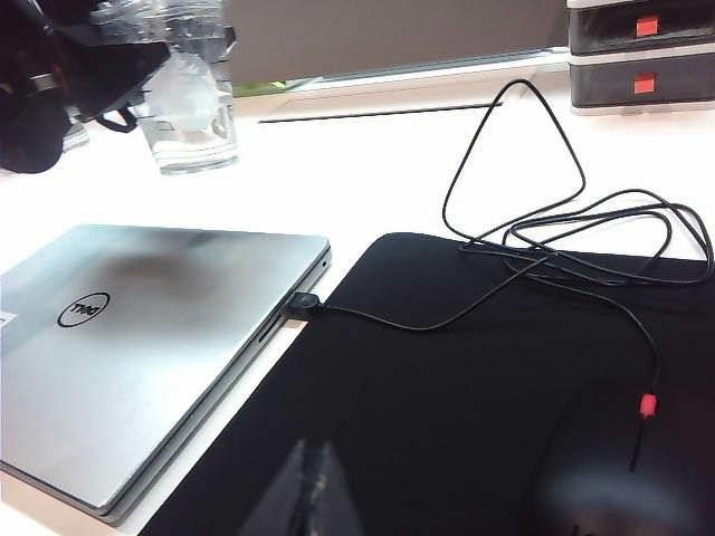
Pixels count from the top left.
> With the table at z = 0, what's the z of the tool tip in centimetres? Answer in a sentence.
I'd estimate 13.2 centimeters.
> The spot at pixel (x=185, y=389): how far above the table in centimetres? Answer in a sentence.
It's 2.1 centimeters up.
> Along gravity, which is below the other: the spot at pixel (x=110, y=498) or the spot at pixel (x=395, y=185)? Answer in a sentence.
The spot at pixel (x=395, y=185) is lower.
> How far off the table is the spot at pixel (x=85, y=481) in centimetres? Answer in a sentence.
Its height is 2.1 centimeters.
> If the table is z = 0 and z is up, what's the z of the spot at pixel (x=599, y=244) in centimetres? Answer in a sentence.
It's 0.0 centimeters up.
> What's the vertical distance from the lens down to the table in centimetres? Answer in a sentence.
It's 21.3 centimeters up.
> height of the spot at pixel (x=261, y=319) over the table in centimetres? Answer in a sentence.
It's 2.2 centimeters up.
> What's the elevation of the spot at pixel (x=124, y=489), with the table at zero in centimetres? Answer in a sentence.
Its height is 1.9 centimeters.
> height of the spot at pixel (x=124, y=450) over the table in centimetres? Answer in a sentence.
Its height is 2.1 centimeters.
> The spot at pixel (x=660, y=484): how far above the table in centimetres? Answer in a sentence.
It's 3.6 centimeters up.
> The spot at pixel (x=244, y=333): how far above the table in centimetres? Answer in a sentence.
It's 2.2 centimeters up.
